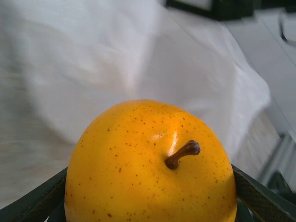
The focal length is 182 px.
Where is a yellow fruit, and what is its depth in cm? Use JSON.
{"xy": [150, 161], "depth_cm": 6.8}
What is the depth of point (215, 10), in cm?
17.6
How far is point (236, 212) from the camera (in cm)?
7.7
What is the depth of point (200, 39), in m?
0.521
